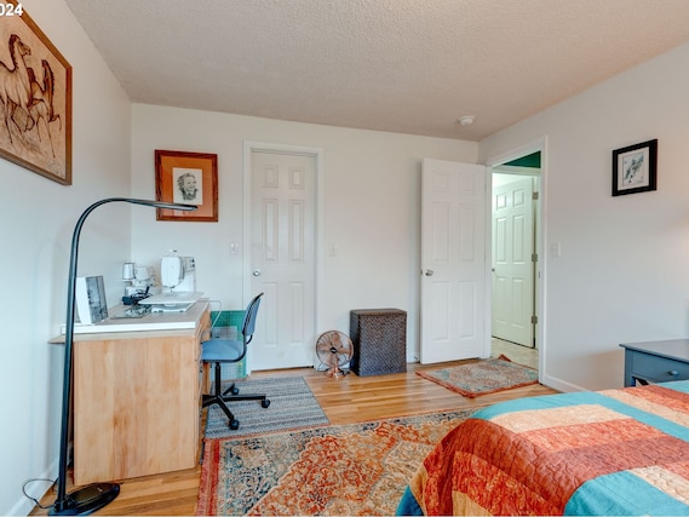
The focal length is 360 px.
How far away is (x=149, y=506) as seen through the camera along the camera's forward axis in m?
1.59

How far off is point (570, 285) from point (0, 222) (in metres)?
3.35

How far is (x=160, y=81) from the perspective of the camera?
8.76 feet

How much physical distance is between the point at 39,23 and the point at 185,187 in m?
1.59

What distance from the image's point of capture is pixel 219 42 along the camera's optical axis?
7.09 feet

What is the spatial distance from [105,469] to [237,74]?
2442 mm

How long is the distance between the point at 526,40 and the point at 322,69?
126 centimetres

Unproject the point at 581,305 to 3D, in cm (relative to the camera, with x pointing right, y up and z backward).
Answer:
(179, -36, -268)

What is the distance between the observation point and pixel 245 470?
6.01 feet

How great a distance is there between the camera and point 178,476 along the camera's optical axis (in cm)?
181

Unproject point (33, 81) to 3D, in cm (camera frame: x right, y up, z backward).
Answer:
(-127, 72, -152)

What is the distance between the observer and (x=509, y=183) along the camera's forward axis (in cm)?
459

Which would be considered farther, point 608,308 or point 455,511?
point 608,308

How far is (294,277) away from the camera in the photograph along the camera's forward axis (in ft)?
11.6

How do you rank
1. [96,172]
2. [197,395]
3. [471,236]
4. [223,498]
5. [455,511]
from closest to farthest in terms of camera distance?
[455,511] → [223,498] → [197,395] → [96,172] → [471,236]

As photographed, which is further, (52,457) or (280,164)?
(280,164)

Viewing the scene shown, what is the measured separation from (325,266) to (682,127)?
2747 mm

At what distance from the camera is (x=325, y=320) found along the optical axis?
3.52 metres

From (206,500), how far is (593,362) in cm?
262

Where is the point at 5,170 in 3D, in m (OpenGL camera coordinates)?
(-1.26, 0.33, -1.38)

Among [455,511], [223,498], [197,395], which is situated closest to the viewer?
[455,511]

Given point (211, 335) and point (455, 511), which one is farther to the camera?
point (211, 335)

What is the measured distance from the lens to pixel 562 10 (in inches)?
70.6
